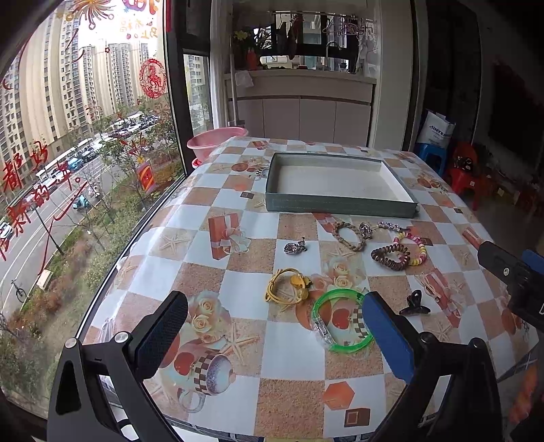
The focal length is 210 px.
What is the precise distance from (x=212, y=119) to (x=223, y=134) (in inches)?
16.40

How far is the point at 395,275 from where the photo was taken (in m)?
0.257

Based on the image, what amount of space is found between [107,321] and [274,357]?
0.216 meters

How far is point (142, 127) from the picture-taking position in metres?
0.832

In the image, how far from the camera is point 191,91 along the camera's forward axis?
3.822 feet

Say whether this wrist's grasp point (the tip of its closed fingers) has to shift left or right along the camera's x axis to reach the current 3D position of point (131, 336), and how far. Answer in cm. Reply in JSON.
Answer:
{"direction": "left", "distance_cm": 5.8}

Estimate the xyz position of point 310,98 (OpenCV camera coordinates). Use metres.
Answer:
(0.281, -1.038, 1.373)

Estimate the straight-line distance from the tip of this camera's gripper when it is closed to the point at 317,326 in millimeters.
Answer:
115

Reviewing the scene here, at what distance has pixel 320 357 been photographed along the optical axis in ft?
0.605

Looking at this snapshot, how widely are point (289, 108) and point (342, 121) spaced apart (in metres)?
0.444

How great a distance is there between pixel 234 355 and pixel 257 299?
0.075 m

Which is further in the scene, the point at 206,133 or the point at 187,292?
the point at 206,133

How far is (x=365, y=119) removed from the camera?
1413 mm

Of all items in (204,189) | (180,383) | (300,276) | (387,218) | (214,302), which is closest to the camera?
(180,383)

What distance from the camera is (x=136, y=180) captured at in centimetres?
87.6

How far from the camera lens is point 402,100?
1135mm

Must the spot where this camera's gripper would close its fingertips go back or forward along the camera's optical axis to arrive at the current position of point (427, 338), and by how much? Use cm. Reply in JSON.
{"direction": "back", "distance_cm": 7.3}

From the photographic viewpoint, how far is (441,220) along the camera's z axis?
34.7 centimetres

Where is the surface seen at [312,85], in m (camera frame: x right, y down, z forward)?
(0.293, -1.117, 1.290)

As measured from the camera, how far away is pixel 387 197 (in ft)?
1.331

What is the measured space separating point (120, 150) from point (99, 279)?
614 mm

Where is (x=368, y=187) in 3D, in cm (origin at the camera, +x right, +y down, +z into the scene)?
(21.3, -10.1, 43.2)

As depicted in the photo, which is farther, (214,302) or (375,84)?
(375,84)

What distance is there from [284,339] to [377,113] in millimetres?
1667

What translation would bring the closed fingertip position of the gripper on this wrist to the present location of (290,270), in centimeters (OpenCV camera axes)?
(2.0, 1.4, 13.1)

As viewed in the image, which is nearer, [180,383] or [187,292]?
[180,383]

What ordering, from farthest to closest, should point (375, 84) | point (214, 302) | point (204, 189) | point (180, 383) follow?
point (375, 84)
point (204, 189)
point (214, 302)
point (180, 383)
